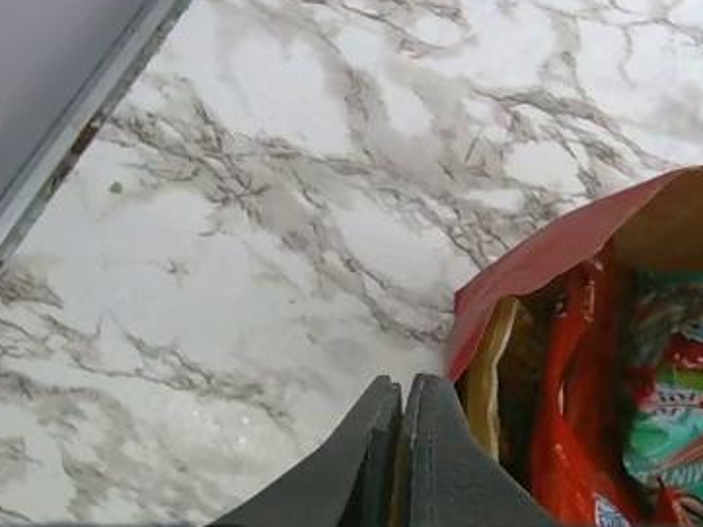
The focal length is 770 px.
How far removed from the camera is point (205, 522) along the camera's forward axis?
1.371 ft

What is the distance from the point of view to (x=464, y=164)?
51.1cm

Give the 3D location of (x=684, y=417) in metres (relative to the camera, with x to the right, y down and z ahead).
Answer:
(0.155, 0.072, 0.337)

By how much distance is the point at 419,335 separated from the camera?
0.465 m

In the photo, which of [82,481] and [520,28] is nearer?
[82,481]

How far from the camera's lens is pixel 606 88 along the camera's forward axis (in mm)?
545

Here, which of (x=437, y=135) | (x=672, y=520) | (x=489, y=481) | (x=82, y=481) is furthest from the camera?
(x=437, y=135)

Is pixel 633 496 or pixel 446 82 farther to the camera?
pixel 446 82

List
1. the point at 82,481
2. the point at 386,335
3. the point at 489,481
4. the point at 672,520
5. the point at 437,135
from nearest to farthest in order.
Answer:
the point at 489,481 < the point at 672,520 < the point at 82,481 < the point at 386,335 < the point at 437,135

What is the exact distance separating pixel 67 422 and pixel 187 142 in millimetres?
183

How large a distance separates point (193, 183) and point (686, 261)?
0.295m

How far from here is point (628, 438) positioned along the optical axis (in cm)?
35.0

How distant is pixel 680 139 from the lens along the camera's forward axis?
21.14 inches

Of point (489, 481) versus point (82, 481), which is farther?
point (82, 481)

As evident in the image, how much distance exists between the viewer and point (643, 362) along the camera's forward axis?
1.152ft

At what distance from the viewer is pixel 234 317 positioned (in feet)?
1.508

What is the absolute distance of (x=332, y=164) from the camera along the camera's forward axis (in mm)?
501

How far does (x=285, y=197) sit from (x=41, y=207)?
14.2 centimetres

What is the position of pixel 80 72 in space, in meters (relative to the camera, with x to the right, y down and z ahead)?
(-0.169, -0.120, 0.512)

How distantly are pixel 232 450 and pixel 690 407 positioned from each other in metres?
0.246

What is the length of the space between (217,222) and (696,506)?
31.3cm

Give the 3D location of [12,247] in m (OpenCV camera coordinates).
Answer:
(-0.193, -0.008, 0.465)

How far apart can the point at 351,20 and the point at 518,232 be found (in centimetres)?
19.0
